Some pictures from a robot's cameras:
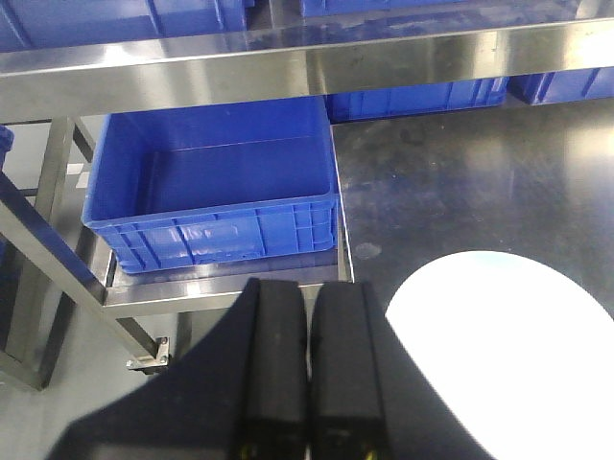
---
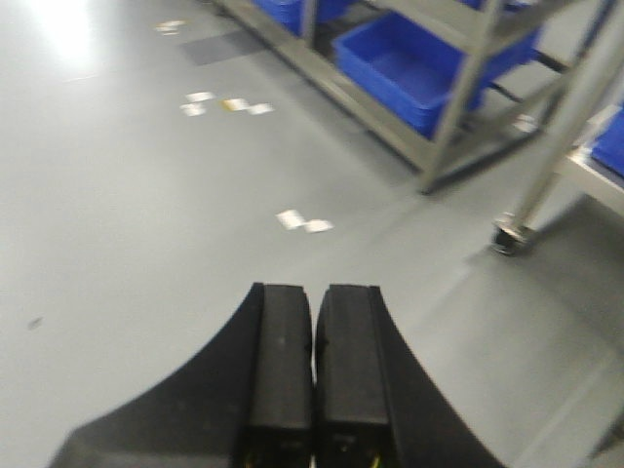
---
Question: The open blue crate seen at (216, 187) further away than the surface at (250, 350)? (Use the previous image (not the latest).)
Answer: yes

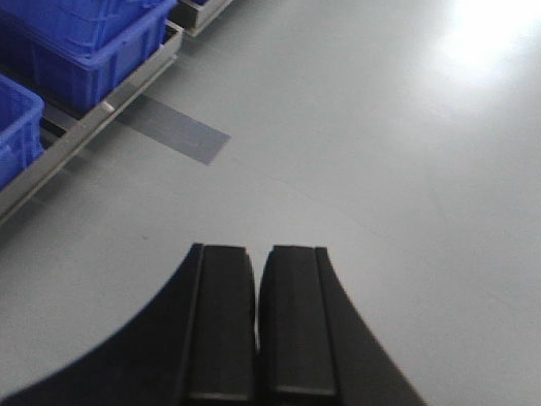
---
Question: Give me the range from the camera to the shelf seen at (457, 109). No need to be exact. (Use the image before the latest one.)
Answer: approximately 133 centimeters

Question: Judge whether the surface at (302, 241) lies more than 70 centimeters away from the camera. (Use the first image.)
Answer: yes

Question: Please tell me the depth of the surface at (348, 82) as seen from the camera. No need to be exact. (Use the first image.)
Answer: approximately 49 centimeters

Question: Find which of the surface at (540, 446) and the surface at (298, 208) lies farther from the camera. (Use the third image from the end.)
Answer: the surface at (298, 208)

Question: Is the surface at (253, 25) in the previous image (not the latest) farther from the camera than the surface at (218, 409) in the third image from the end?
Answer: yes

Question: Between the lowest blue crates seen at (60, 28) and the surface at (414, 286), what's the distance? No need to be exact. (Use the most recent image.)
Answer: approximately 105 centimeters

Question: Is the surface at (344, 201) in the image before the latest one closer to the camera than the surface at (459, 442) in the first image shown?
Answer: no

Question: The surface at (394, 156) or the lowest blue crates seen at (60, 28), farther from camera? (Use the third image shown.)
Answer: the surface at (394, 156)

